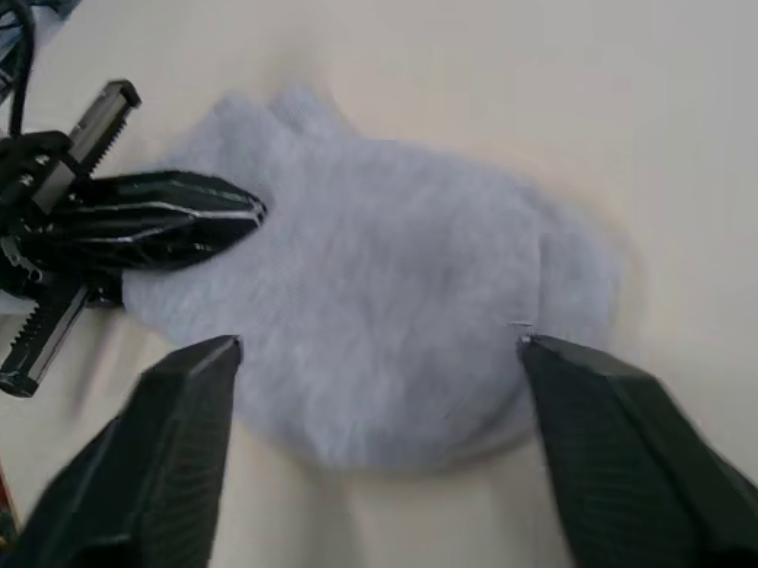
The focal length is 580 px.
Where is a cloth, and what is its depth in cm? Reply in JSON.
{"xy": [398, 270], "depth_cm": 13.1}
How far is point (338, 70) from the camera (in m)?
0.229
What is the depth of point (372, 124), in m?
0.192
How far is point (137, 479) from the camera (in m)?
0.061
